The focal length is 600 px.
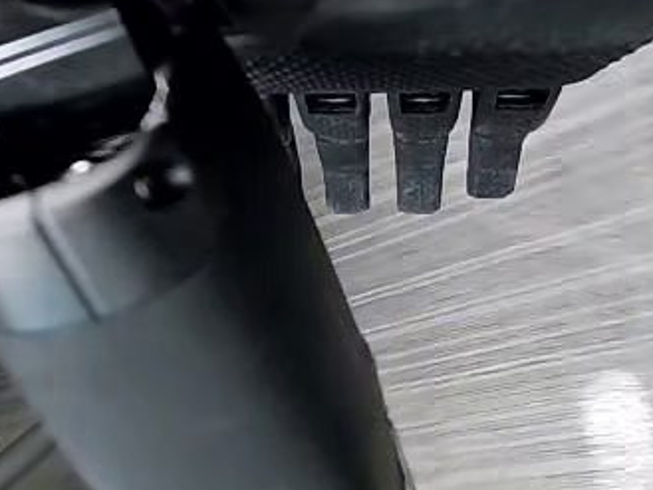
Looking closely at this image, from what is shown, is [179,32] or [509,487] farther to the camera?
[509,487]

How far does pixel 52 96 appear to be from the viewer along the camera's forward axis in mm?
56

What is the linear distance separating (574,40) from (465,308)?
1.915 feet

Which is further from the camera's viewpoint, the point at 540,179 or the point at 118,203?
the point at 540,179

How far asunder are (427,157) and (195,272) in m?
0.104

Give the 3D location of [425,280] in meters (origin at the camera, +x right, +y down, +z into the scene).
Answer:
(0.109, 0.039, 0.655)

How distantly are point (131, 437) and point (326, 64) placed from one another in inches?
2.07

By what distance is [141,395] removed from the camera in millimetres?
58

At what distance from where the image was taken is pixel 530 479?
575 mm

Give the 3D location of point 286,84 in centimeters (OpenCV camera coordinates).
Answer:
(-0.6, -2.4, 9.0)

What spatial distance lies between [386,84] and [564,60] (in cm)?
2.7

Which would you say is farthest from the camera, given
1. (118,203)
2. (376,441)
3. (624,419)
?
(624,419)

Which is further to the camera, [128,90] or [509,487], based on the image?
[509,487]

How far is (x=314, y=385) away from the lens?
6.4cm

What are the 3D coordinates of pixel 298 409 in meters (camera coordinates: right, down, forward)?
(-0.003, 0.017, 0.064)

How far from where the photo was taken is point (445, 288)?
641 millimetres

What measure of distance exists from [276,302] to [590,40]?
1.68 inches

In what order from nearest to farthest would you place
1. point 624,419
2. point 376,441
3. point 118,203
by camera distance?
point 118,203, point 376,441, point 624,419

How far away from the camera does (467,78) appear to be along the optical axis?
90mm

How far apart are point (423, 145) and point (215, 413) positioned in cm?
9.8

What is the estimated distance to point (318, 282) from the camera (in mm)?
66

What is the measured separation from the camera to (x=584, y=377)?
55.0 cm

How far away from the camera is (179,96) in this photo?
54mm
